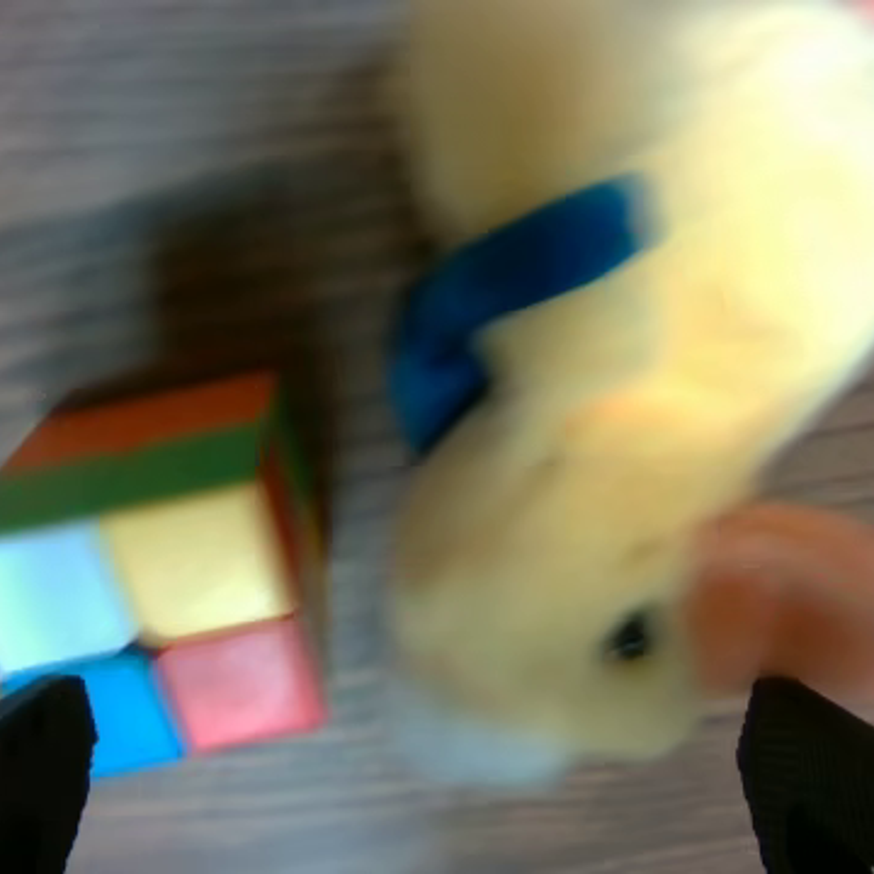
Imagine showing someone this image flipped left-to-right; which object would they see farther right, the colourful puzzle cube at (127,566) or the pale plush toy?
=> The colourful puzzle cube
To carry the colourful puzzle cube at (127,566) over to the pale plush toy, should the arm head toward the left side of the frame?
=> No
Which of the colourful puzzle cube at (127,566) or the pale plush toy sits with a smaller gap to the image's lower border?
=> The colourful puzzle cube
